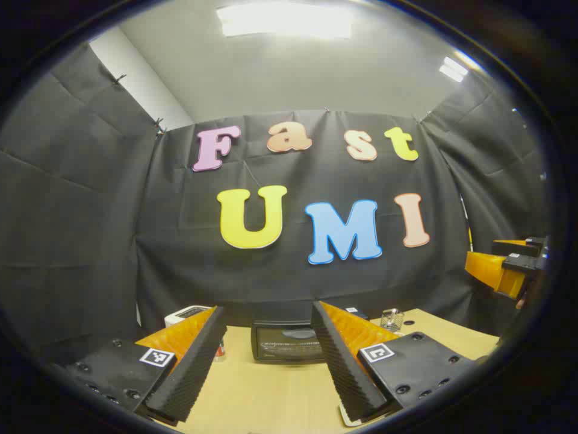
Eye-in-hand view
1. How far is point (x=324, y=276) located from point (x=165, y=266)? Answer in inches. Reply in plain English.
31.8 inches
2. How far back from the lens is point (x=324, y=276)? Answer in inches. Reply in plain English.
Roughly 32.6 inches from the viewpoint.
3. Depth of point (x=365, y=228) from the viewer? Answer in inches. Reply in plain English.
It's 35.3 inches away.
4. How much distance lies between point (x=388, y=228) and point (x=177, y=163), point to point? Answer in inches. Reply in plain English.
Somewhere around 51.5 inches.
